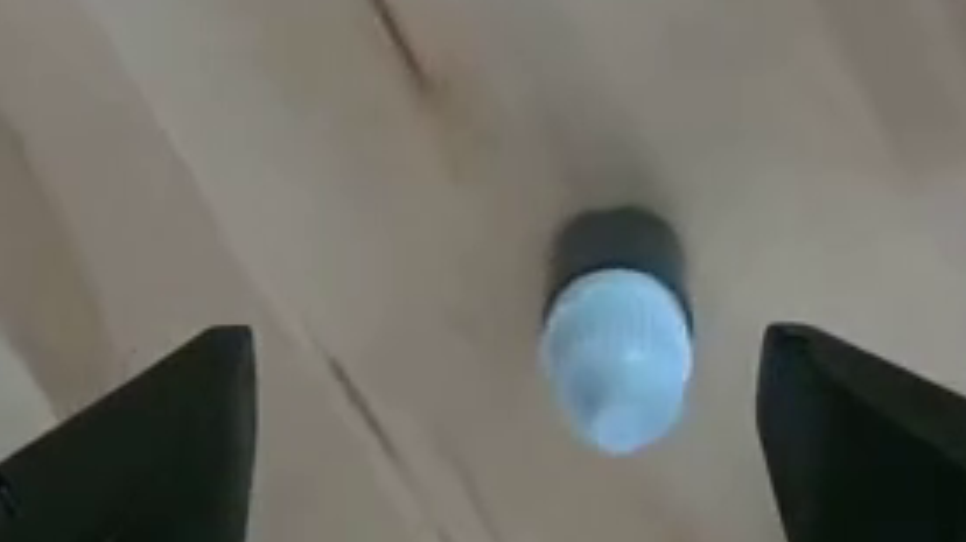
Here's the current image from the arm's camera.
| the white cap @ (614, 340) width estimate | 0.7 in |
